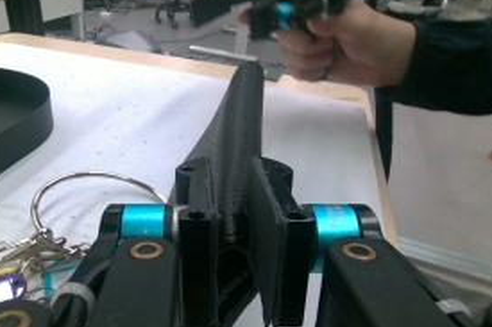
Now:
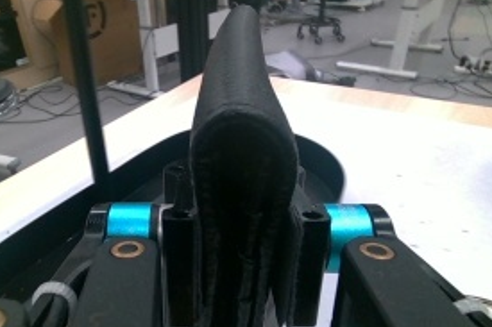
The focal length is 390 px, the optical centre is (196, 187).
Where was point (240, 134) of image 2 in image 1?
moved
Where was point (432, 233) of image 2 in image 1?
[118, 144]
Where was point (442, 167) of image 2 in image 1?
[158, 102]
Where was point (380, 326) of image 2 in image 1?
on the gripper
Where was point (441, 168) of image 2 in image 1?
[155, 103]
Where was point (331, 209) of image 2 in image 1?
on the gripper
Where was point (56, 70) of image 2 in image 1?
out of view
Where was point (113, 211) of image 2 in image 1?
on the gripper
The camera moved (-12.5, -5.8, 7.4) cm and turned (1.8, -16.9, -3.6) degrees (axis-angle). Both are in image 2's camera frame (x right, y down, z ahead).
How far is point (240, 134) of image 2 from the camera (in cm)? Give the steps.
In image 1: it moved, so can't triangulate
Depth by eye ≈ 7.4 cm
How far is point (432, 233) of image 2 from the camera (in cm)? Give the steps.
In image 1: (118, 144)
Lens distortion: small
Without the rotation = (118, 144) rotated by (-1.8, 16.9, 3.6) degrees = (237, 156)
Shift in x = 237 − 432 = -195 px
Pixels from centre = 237 − 196 = 41 px
Depth = (focal length × move right − pixels from centre × move ahead) / shift = (390 × (-12.5) − 41 × 7.4) / (-195) = (-4875 − 303.4) / (-195) = -5178.4 / (-195) = 26.6 cm
